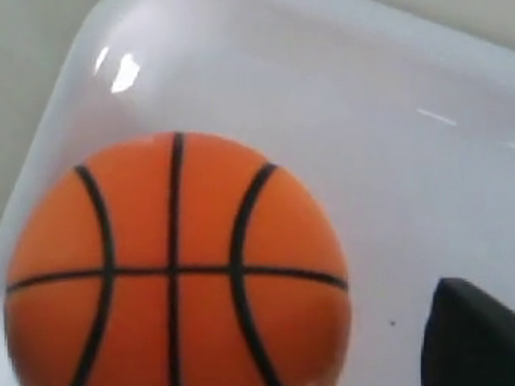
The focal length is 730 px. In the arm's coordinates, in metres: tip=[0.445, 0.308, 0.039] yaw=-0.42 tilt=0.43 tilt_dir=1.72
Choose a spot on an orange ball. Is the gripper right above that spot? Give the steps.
Orange ball: at (179, 304)
Where the gripper would land: (193, 331)
Gap right in the picture ≈ 0.002 m
Gap up in the picture ≈ 0.008 m
Picture right, in the arm's axes = (cos(yaw), sin(yaw)) = (cos(-0.42), sin(-0.42)) = (0.913, -0.408)
Picture up, in the arm's axes = (-sin(yaw), cos(yaw)) = (0.408, 0.913)
Move = gap right · picture right + gap up · picture up = 0.002 · (0.913, -0.408) + 0.008 · (0.408, 0.913) = (0.005, 0.006) m
Goal = tip + move = (0.445, 0.308) + (0.005, 0.006) = (0.450, 0.314) m
Length of the move = √(0.005² + 0.006²) = 0.008 m
Lined up (within 0.02 m)? 0.008 < 0.02, so yes
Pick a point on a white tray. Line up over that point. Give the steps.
White tray: at (456, 155)
Where the gripper would land: (193, 331)
Gap right in the picture ≈ 0.044 m
Gap up in the picture ≈ 0.029 m
Picture right, in the arm's axes = (cos(yaw), sin(yaw)) = (cos(-0.42), sin(-0.42)) = (0.913, -0.408)
Picture up, in the arm's axes = (-sin(yaw), cos(yaw)) = (0.408, 0.913)
Move = gap right · picture right + gap up · picture up = 0.044 · (0.913, -0.408) + 0.029 · (0.408, 0.913) = (0.052, 0.009) m
Goal = tip + move = (0.445, 0.308) + (0.052, 0.009) = (0.497, 0.317) m
Length of the move = √(0.052² + 0.009²) = 0.053 m
Lined up before moving (within 0.02 m)? 0.053 ≥ 0.02, so no
